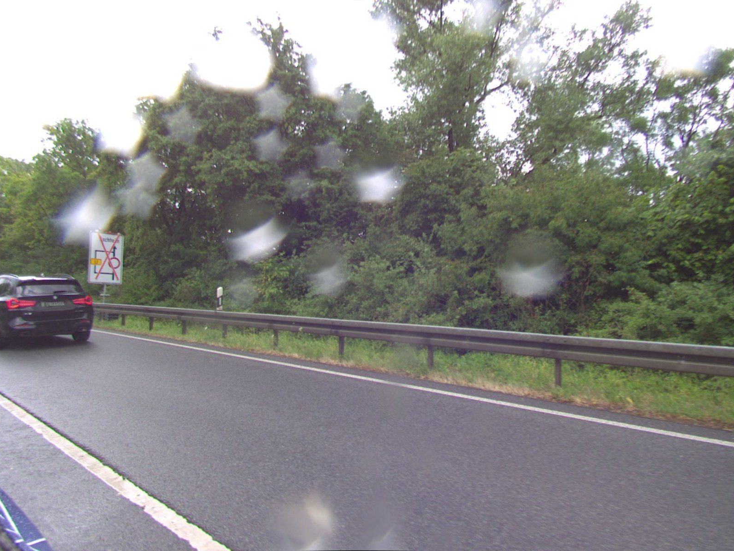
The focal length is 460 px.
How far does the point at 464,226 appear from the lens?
11.0 meters

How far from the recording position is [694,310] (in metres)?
7.11

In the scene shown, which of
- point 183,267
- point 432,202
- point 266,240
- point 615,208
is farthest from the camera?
point 183,267

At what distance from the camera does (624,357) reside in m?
5.48

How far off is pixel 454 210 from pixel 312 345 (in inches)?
184

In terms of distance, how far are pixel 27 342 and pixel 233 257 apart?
25.2 ft

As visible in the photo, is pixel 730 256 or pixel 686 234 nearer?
pixel 730 256

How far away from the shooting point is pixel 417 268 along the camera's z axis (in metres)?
9.72

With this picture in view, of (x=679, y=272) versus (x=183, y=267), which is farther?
(x=183, y=267)

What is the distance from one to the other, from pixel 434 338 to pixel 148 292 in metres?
15.6

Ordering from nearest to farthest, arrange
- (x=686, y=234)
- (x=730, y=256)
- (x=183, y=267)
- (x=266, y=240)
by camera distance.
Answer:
(x=730, y=256) → (x=686, y=234) → (x=266, y=240) → (x=183, y=267)

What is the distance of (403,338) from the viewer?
7.53 m

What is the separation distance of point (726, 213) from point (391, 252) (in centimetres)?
658

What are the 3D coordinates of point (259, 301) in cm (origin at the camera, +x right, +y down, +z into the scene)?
(-327, 77, 1388)

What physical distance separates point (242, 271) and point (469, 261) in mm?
9382

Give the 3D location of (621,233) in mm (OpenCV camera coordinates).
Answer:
(4499, -721, 8132)

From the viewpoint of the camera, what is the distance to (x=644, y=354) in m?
5.40

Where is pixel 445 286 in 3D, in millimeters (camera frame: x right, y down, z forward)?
(1523, 208, 8870)

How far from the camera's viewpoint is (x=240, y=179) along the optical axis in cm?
1426

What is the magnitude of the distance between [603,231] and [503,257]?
6.05ft

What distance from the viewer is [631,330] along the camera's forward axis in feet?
26.9

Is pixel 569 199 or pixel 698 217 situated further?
pixel 569 199

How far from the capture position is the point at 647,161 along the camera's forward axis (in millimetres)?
20305
